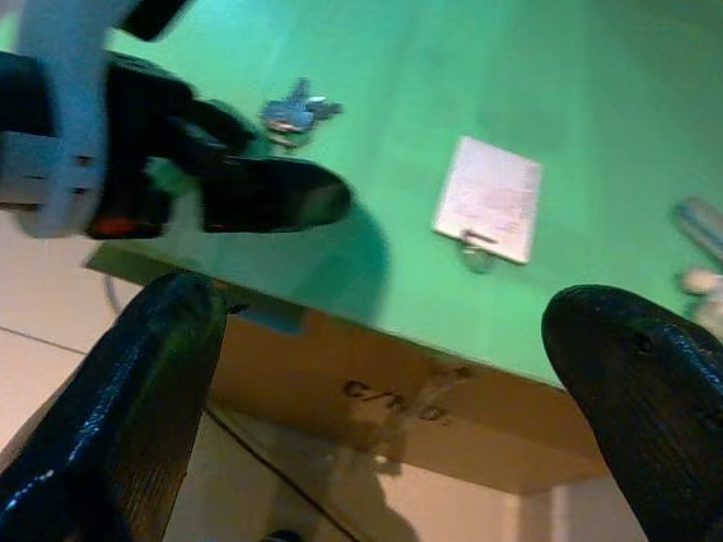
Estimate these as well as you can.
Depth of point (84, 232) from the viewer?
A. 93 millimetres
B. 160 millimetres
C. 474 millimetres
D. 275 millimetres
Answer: B
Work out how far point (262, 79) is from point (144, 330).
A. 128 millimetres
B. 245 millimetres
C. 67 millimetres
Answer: B
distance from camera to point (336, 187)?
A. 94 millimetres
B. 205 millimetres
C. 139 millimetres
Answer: B
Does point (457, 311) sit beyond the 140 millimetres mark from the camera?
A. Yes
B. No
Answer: A
